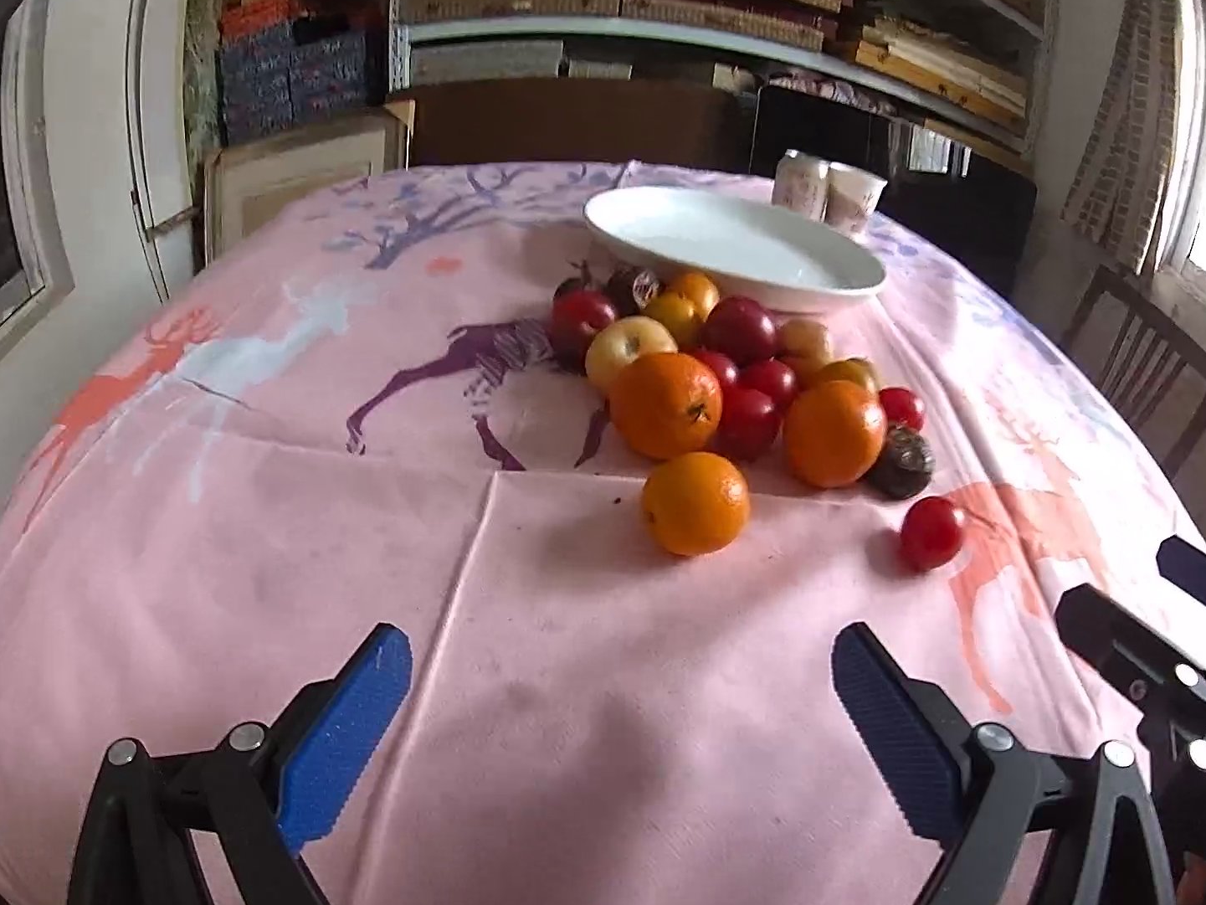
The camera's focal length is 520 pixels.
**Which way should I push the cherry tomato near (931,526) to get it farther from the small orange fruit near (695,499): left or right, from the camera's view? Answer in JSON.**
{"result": "right"}

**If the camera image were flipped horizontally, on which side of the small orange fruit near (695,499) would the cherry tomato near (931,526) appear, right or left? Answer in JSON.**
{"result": "left"}

